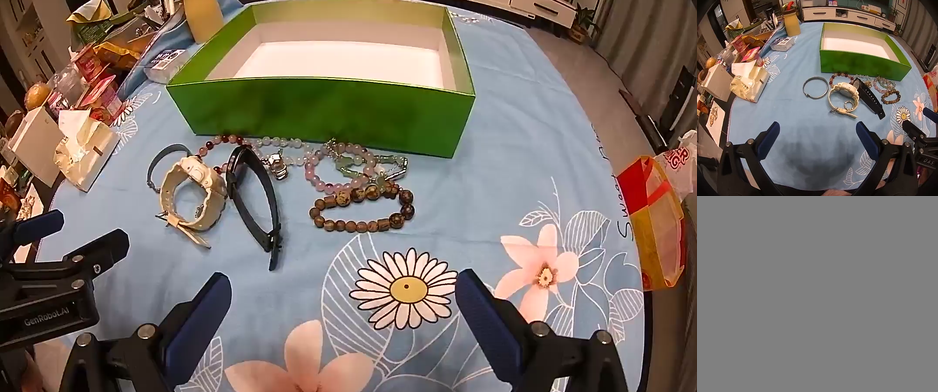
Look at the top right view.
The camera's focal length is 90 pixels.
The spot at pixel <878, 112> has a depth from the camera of 173 mm.
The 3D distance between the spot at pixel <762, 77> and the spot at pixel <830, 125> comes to 210 mm.
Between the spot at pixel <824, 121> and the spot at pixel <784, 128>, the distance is 87 mm.
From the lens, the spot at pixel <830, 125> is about 180 mm away.
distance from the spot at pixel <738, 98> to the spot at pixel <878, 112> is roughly 402 mm
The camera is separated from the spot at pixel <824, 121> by 185 mm.
